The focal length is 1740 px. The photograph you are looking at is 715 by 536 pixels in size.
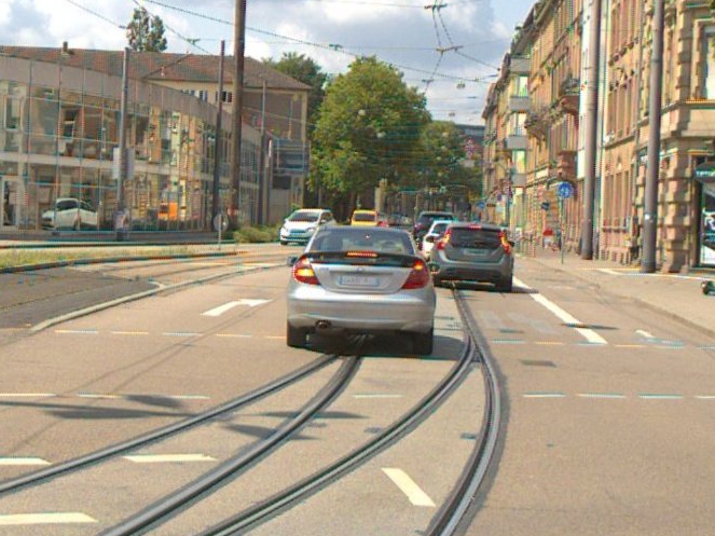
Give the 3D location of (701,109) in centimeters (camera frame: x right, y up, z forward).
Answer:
(996, 443, 5261)

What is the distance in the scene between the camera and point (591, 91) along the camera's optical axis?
73368 millimetres

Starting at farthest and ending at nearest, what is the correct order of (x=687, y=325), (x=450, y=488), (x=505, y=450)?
1. (x=687, y=325)
2. (x=505, y=450)
3. (x=450, y=488)

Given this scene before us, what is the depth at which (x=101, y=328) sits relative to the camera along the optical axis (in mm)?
19865

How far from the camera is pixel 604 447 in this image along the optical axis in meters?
12.1

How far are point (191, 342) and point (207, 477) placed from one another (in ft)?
29.8

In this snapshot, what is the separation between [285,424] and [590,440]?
2.11 metres

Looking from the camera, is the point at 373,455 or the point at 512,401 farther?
the point at 512,401

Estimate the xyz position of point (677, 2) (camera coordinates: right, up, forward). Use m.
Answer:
(9.62, 7.67, 54.24)

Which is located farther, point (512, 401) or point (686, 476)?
point (512, 401)

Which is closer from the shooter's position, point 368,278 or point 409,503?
point 409,503

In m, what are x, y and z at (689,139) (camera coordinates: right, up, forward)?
(9.69, 3.62, 52.99)

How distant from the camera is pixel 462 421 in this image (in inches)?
520

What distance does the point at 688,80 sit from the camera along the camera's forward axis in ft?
174

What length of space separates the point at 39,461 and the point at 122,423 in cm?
185

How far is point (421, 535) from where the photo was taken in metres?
8.52

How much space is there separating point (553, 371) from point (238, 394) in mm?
4417

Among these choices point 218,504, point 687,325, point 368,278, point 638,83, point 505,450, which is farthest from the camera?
point 638,83

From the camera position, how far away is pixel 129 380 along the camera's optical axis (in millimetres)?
14955

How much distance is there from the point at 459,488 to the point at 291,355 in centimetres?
805

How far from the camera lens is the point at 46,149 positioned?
7390cm

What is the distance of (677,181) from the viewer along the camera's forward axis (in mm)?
53209

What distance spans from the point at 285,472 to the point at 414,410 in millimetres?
3582
